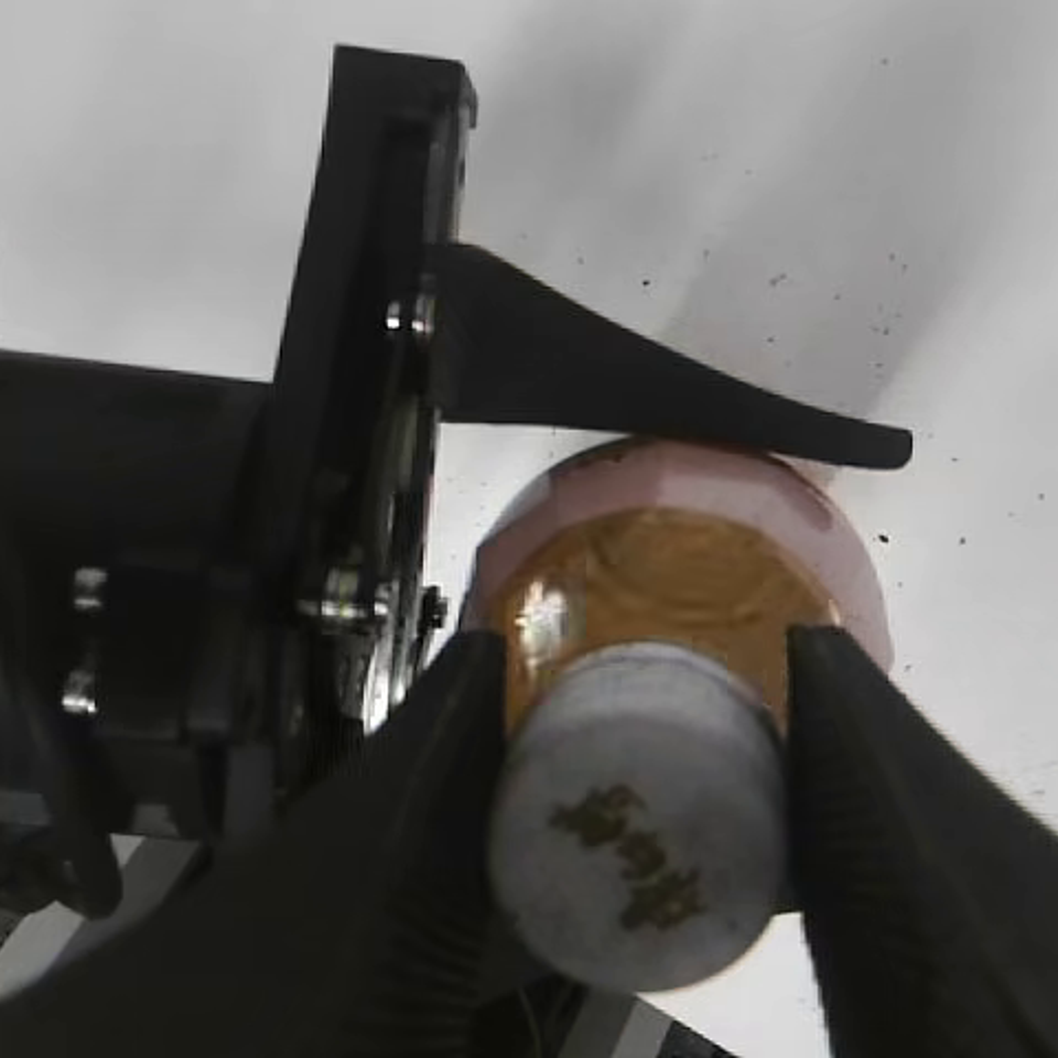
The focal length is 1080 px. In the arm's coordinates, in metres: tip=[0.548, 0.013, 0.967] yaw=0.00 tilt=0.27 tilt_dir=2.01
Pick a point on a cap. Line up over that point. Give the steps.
Cap: at (638, 818)
Where the gripper would land: (652, 716)
Error right in the picture ≈ 0.001 m
Error up in the picture ≈ 0.001 m
Picture right, in the arm's axes = (cos(yaw), sin(yaw)) = (cos(0.00), sin(0.00)) = (1.000, 0.000)
Picture up, in the arm's axes = (-sin(yaw), cos(yaw)) = (0.000, 1.000)
Move = error right × picture right + error up × picture up = 0.001 × (1.000, 0.000) + 0.001 × (0.000, 1.000) = (0.001, 0.001) m
New position = tip + move = (0.548, 0.013) + (0.001, 0.001) = (0.549, 0.014) m
Distance to move = √(0.001² + 0.001²) = 0.001 m
Lined up already (within 0.02 m)? 0.001 < 0.02, so yes
